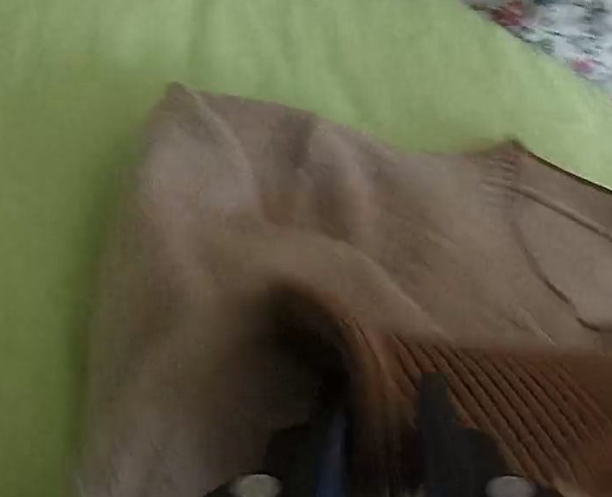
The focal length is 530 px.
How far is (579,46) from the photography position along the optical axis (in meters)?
0.371

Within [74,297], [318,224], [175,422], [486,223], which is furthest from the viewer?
[486,223]

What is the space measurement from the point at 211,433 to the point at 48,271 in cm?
7.0

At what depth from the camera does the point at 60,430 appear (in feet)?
0.407

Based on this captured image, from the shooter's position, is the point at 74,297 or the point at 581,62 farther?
the point at 581,62

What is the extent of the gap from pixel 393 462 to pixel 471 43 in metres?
0.296

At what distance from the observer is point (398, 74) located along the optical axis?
272 mm

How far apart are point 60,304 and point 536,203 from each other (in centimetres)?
22.9

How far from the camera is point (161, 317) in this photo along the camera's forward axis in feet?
0.421

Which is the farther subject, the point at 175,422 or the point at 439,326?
the point at 439,326

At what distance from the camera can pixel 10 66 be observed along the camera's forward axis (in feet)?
0.564

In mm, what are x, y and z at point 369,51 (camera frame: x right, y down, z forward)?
(32, -105, 270)

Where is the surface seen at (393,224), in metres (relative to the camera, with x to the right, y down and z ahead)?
(0.032, -0.009, 0.197)

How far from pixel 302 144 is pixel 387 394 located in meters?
0.101

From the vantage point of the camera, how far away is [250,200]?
0.166 m

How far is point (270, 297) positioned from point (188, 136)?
0.200 feet

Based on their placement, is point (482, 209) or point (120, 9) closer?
point (120, 9)

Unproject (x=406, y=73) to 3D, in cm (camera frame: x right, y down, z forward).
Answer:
(5.3, -9.5, 27.5)

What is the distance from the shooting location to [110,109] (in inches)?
7.23

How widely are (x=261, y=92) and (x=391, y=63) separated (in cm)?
8.8

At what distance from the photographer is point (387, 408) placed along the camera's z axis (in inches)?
4.33

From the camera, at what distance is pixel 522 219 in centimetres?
25.2

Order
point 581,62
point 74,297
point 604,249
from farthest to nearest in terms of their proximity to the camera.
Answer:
point 581,62 > point 604,249 > point 74,297
